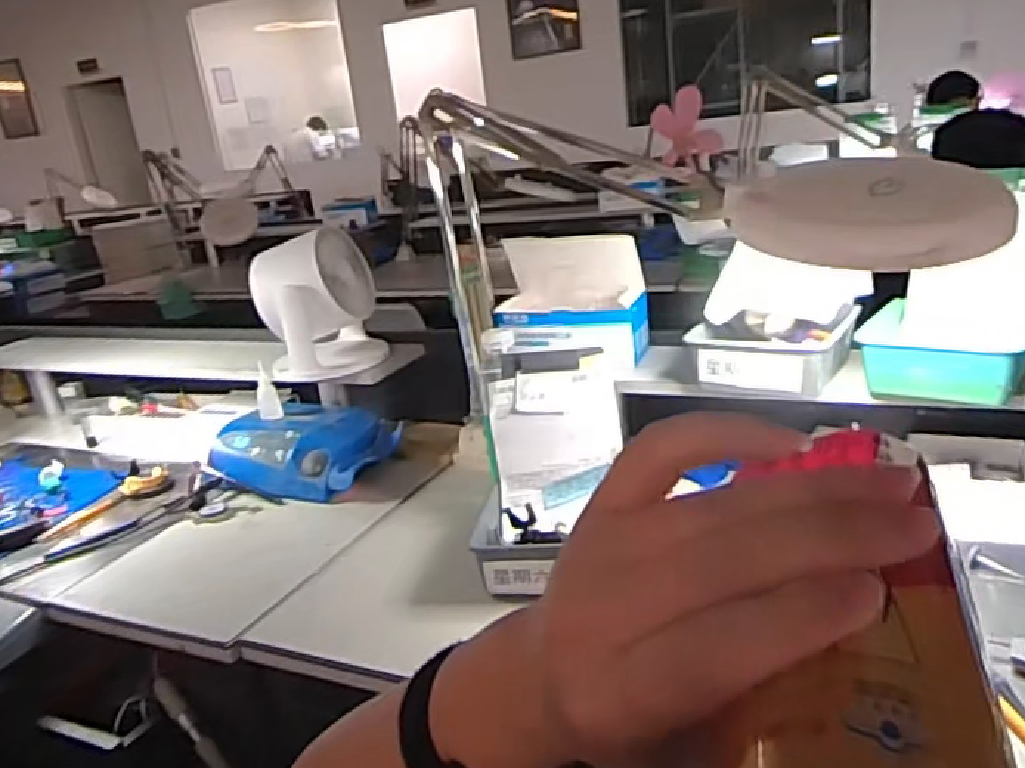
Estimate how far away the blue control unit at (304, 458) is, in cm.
122.6
